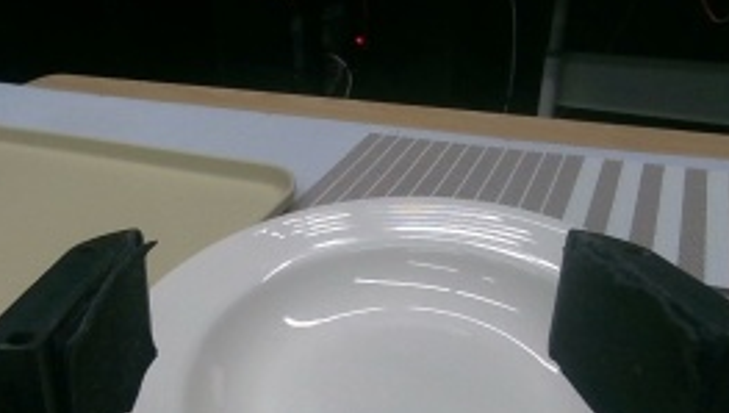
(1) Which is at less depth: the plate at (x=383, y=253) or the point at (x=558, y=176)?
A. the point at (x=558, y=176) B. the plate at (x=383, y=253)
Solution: B
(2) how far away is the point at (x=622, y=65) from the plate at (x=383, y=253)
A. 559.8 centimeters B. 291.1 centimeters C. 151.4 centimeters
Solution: C
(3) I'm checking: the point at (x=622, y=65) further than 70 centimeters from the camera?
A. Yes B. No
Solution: A
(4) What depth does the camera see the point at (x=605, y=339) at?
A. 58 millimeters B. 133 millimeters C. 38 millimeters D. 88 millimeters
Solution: D
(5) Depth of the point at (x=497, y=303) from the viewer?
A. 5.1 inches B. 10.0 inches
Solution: B
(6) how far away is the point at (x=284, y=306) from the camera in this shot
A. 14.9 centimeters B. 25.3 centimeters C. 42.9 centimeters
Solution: B
